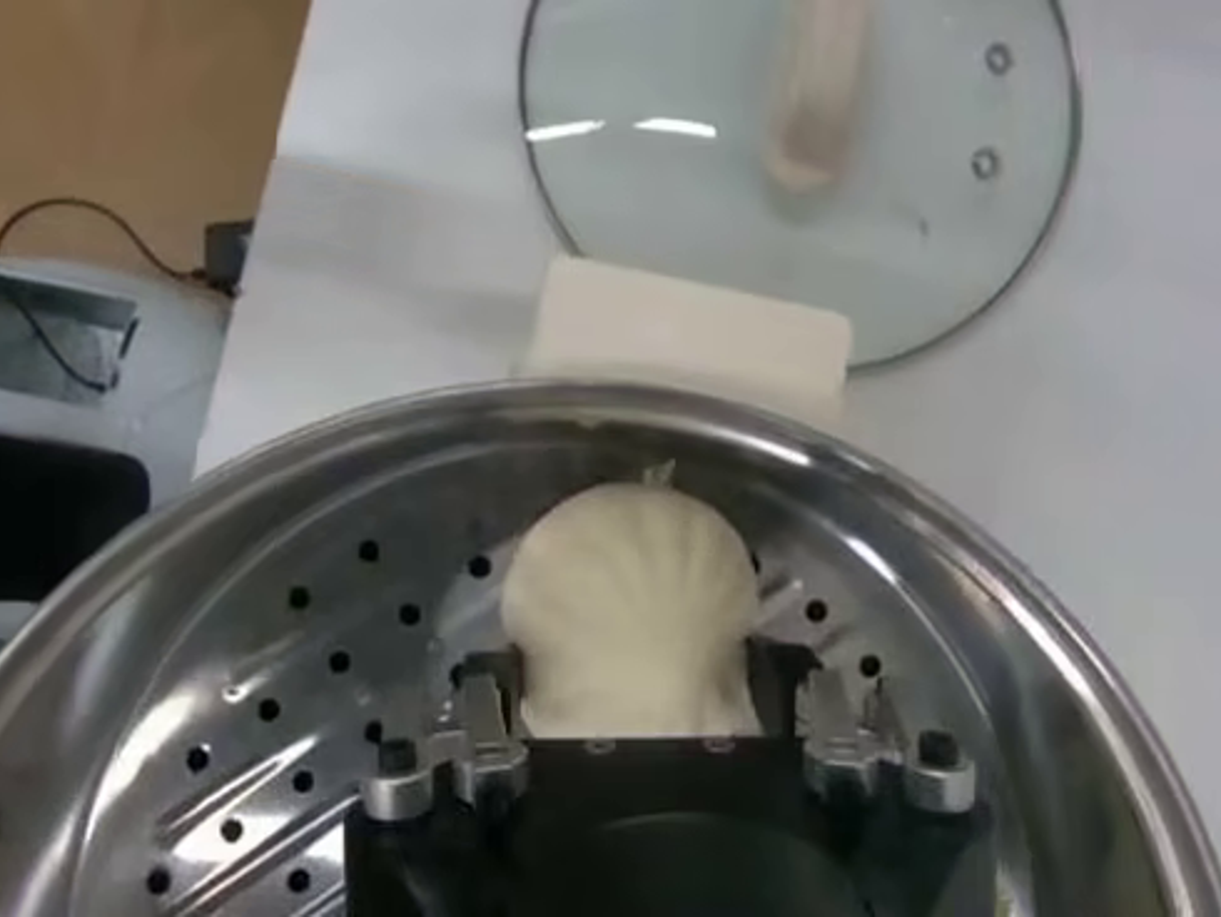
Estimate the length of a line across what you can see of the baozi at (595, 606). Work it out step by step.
Physical size ≈ 7.4 cm
Endpoints: (502, 606), (761, 606)
Size in the image = 761 - 502 = 259 px
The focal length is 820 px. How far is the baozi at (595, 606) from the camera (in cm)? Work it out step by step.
Depth = focal length * physical size / size in the image = 820 * 7.4 / 259 = 23.4 cm
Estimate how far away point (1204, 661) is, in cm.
39.4
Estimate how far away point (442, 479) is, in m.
0.250
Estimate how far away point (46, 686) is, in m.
0.184
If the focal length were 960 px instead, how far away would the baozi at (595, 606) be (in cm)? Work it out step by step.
Depth = focal length * physical size / size in the image = 960 * 7.4 / 259 = 27.4 cm
